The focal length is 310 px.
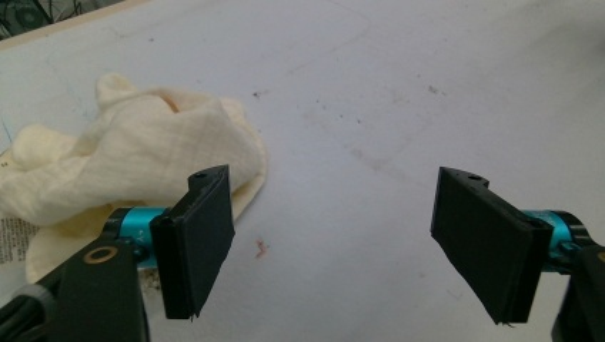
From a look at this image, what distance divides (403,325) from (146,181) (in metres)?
0.139

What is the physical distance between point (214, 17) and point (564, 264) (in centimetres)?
37.6

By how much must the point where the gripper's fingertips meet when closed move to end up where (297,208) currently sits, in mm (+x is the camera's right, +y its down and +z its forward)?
(-13, 15, 76)

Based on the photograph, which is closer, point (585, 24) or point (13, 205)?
point (13, 205)

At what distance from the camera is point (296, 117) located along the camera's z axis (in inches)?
9.45

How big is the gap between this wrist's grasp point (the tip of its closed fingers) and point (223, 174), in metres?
0.039

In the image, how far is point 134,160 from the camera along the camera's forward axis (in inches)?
5.62

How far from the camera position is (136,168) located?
0.468 ft

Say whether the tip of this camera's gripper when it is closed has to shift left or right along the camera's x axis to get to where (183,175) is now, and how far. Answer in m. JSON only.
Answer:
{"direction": "left", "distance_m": 0.066}

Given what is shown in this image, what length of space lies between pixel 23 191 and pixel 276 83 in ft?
0.606

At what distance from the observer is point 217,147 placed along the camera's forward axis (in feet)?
0.514

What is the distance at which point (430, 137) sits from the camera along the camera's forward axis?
223mm

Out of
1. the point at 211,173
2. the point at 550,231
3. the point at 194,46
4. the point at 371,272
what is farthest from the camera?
the point at 194,46

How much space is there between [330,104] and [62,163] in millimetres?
178

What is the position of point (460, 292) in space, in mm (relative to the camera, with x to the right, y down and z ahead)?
(80, 62, 156)

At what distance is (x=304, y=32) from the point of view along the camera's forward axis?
1.055ft

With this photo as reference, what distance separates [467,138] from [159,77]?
26.2cm

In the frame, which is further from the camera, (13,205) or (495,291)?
(13,205)

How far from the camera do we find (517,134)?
221 millimetres

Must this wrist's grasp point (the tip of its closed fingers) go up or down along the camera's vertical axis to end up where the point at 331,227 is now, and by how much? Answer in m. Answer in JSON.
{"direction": "down", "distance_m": 0.025}

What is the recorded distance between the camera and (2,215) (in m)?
0.156

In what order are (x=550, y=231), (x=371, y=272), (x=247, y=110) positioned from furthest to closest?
(x=247, y=110), (x=371, y=272), (x=550, y=231)

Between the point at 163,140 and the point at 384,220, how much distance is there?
5.00 inches

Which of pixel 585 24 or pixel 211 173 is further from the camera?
pixel 585 24

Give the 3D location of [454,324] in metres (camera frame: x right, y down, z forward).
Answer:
(0.073, 0.073, 0.147)

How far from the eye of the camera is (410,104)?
9.65 inches

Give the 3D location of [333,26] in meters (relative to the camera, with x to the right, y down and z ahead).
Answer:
(0.032, -0.154, 0.328)
